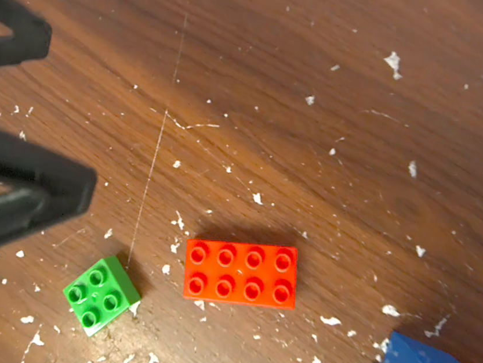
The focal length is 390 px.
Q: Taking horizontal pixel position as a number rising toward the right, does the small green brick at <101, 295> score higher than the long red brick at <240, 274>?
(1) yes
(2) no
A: 2
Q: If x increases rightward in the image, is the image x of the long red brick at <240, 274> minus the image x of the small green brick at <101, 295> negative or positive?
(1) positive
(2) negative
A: 1
